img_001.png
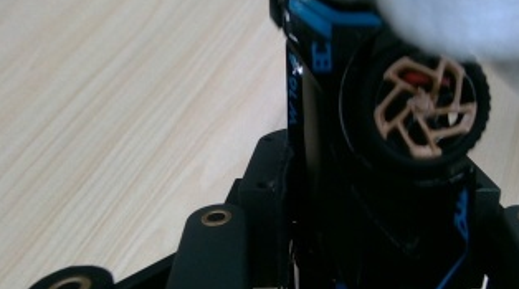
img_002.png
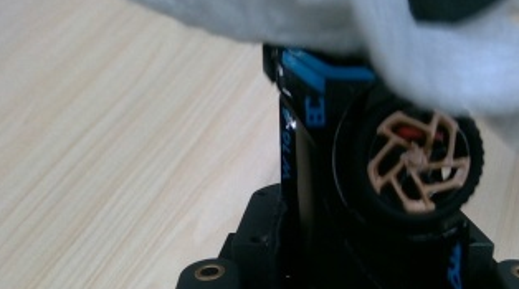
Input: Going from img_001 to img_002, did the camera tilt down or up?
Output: Up
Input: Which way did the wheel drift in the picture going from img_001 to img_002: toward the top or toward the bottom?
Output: Toward the bottom
